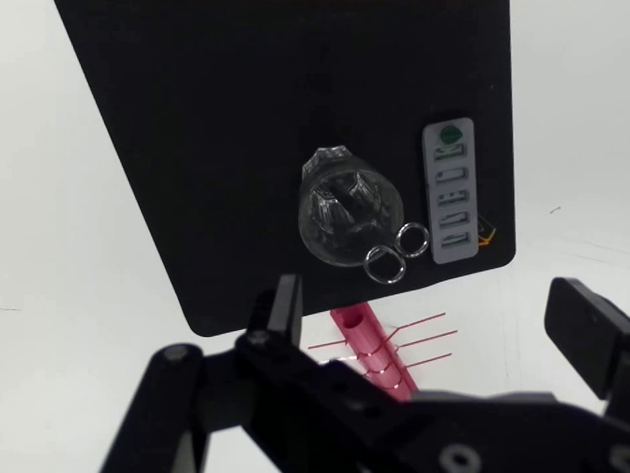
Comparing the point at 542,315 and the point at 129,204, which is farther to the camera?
the point at 542,315

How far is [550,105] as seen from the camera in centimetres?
43.3

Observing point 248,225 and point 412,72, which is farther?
point 248,225

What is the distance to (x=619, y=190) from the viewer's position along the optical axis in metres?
0.48

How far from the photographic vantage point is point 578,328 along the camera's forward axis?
0.14 metres

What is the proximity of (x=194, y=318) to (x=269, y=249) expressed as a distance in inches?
4.59

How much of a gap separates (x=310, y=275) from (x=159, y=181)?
177mm

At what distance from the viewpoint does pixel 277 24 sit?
1.261 ft

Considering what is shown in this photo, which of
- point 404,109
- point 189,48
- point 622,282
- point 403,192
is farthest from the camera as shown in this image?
point 622,282

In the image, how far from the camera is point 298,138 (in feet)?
1.39

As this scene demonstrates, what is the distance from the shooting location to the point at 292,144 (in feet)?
1.40

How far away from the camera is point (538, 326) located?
1.774 ft

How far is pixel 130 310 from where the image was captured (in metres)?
0.49

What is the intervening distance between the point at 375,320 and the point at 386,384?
0.08m

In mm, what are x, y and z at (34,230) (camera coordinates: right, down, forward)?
(-267, -6, 443)

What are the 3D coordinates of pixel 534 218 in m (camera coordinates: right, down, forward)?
(0.239, -0.019, 0.481)

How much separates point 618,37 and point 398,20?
0.703 feet
